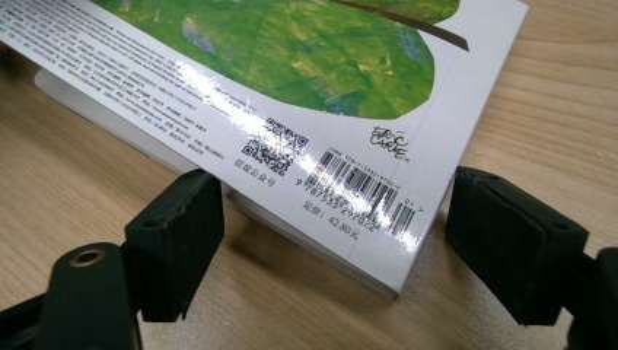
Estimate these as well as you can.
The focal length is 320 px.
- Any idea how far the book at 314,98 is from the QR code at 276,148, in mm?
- 19 millimetres.
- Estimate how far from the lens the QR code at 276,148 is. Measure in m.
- 0.097 metres.
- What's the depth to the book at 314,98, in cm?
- 9.4 centimetres.
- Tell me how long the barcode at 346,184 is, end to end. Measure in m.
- 0.029 metres.
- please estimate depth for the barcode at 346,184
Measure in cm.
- 8.4 centimetres.
